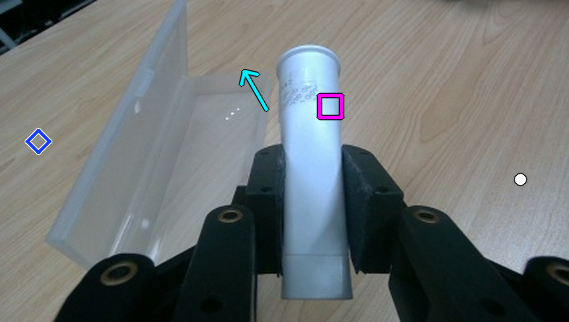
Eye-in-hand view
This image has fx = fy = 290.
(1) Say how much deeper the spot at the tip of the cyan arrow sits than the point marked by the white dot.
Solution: 0.095 m
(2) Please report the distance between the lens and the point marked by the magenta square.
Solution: 0.092 m
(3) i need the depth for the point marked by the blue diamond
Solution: 0.262 m
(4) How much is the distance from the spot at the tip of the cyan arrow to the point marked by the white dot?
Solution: 0.229 m
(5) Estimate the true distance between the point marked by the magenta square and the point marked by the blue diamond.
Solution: 0.293 m
